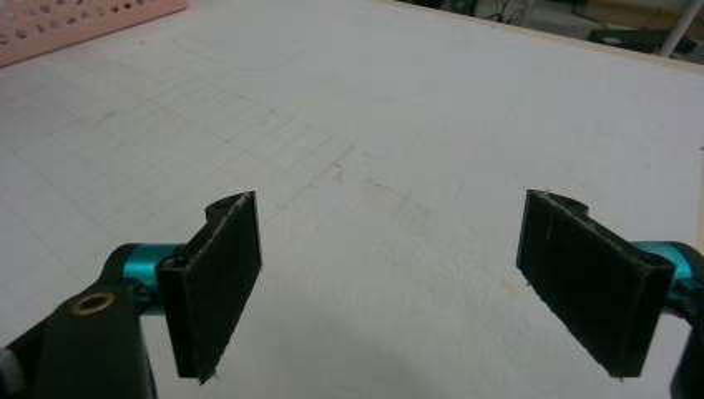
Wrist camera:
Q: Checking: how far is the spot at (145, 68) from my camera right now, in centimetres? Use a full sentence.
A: From the lens, the spot at (145, 68) is about 34.1 centimetres away.
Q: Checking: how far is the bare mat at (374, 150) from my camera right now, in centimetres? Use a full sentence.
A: From the lens, the bare mat at (374, 150) is about 24.8 centimetres away.
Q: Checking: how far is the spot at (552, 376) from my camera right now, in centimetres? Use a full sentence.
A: From the lens, the spot at (552, 376) is about 14.5 centimetres away.
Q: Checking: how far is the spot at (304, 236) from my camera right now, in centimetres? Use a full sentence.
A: From the lens, the spot at (304, 236) is about 19.7 centimetres away.
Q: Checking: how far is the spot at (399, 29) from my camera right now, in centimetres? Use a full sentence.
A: From the lens, the spot at (399, 29) is about 39.8 centimetres away.
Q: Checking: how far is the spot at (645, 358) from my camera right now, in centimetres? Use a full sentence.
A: From the lens, the spot at (645, 358) is about 6.8 centimetres away.
